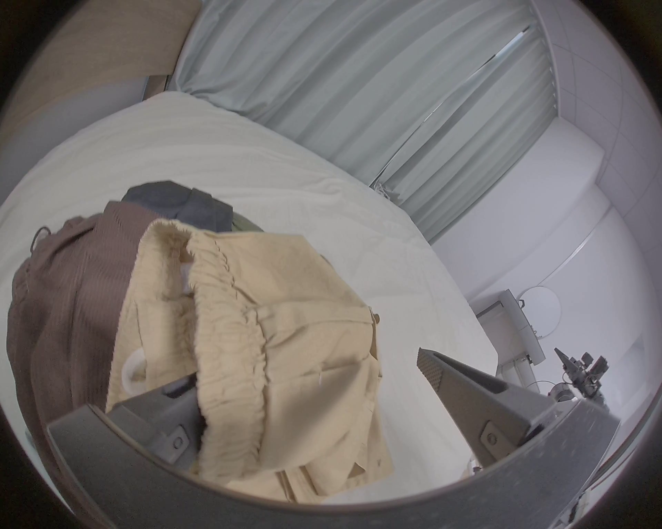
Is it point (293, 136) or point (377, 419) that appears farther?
point (293, 136)

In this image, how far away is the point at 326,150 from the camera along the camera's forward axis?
101.9cm

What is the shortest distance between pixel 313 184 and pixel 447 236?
6.862ft

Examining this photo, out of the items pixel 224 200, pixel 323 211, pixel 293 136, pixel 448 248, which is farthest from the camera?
pixel 448 248

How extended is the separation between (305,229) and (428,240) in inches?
83.80

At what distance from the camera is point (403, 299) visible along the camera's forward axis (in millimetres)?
451

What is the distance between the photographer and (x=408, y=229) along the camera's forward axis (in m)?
1.14

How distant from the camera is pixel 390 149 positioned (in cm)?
108.8

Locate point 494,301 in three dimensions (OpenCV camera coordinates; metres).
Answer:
(2.172, 0.491, 1.828)

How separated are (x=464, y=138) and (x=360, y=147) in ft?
3.00

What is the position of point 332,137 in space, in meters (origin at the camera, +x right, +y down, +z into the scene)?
(0.009, -0.779, 0.956)

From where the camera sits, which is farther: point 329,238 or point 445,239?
point 445,239

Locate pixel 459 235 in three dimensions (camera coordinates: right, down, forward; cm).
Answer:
(158.1, -35.9, 189.2)

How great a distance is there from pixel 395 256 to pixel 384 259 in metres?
0.10

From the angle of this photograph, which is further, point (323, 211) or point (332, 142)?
point (332, 142)

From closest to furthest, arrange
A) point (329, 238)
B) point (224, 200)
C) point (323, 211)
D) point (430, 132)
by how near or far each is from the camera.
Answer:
point (224, 200) → point (329, 238) → point (323, 211) → point (430, 132)

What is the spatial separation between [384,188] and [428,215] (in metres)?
0.69

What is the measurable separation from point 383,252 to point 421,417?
1.501 feet

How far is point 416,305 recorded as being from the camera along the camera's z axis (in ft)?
1.57

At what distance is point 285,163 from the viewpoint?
1.843 feet

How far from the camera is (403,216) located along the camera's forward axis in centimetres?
136.7

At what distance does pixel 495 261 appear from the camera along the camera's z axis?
1.63m

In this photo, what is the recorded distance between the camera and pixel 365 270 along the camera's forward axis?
0.42 meters
